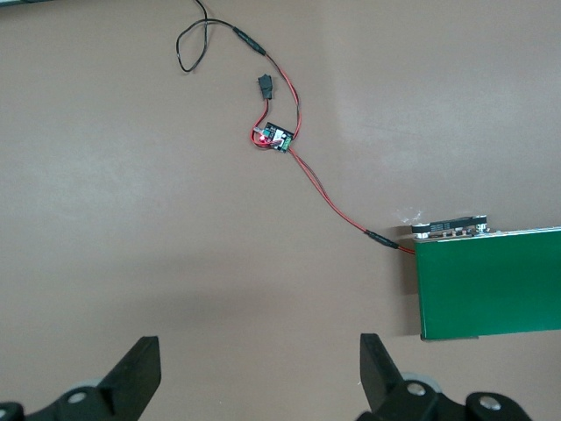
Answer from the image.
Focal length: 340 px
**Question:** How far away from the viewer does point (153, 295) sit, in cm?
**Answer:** Approximately 60.4 cm.

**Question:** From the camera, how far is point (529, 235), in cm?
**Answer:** 48.8 cm from the camera.

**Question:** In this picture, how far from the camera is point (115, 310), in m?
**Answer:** Close to 0.611 m.

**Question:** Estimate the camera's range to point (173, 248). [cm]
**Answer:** The depth is 59.5 cm.

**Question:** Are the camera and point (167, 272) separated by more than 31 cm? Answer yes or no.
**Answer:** yes

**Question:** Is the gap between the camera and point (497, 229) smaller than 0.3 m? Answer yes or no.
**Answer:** no

